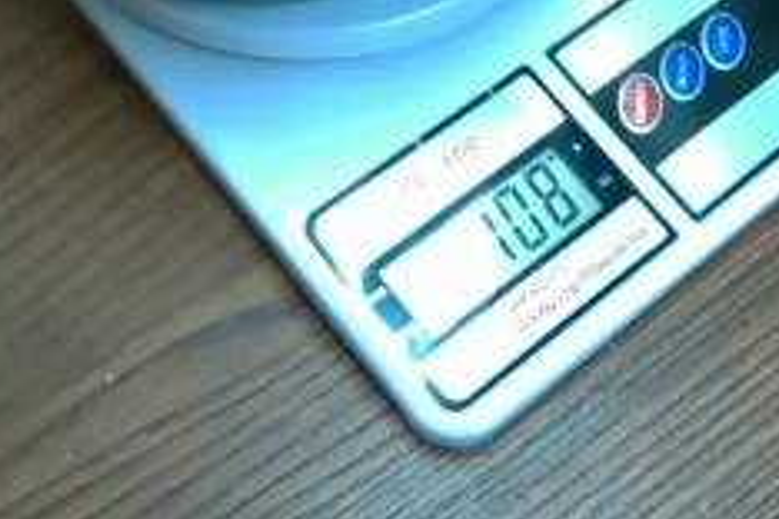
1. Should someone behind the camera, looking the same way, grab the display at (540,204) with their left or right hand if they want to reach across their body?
Left
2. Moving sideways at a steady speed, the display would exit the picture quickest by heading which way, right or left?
Right
